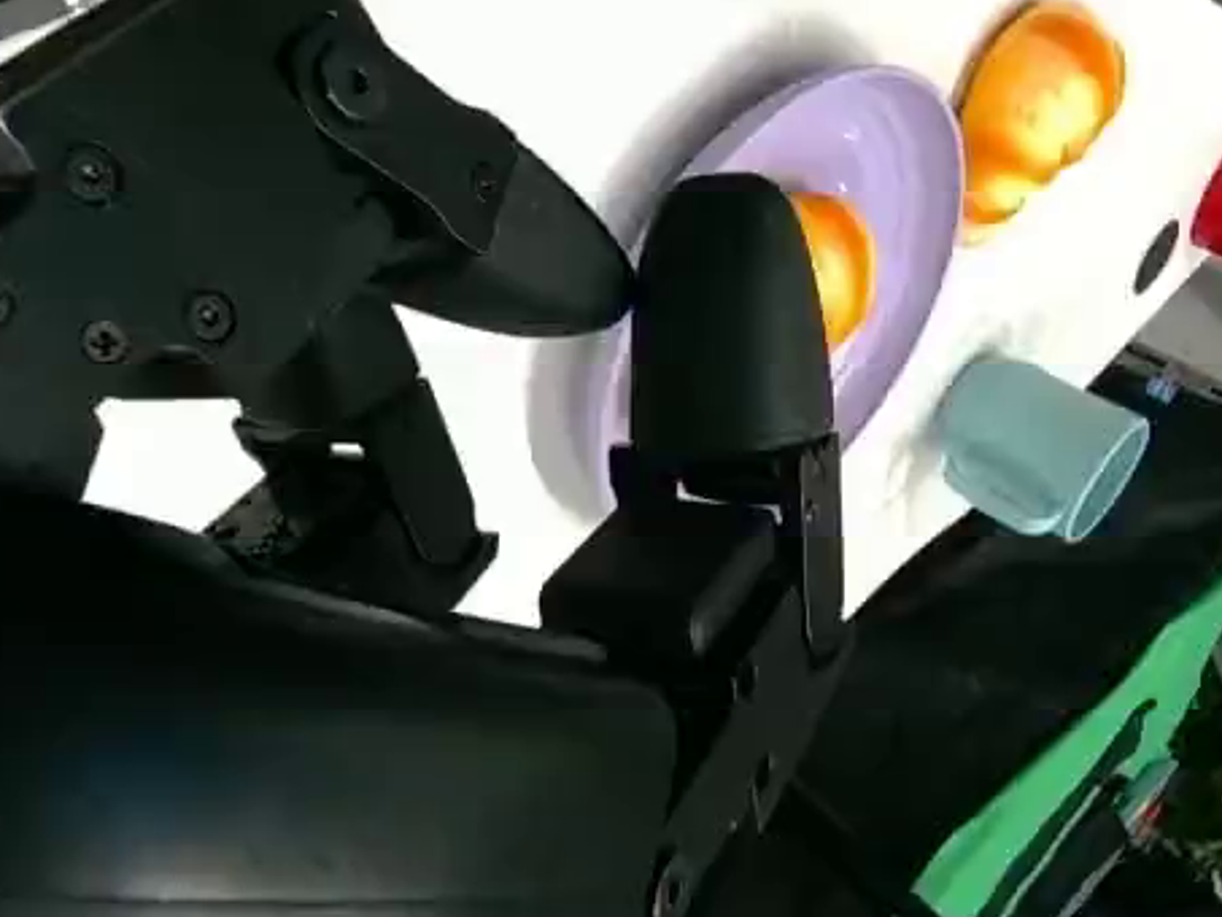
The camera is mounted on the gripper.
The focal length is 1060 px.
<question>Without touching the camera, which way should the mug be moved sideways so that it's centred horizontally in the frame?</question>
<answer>Left</answer>
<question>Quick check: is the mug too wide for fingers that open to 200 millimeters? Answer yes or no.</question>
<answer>No</answer>
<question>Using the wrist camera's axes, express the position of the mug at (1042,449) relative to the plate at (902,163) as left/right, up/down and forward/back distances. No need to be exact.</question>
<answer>Right 103 millimeters, down 107 millimeters, forward 152 millimeters</answer>
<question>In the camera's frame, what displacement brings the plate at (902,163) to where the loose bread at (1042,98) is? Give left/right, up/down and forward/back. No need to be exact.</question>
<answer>Right 58 millimeters, up 30 millimeters, forward 13 millimeters</answer>
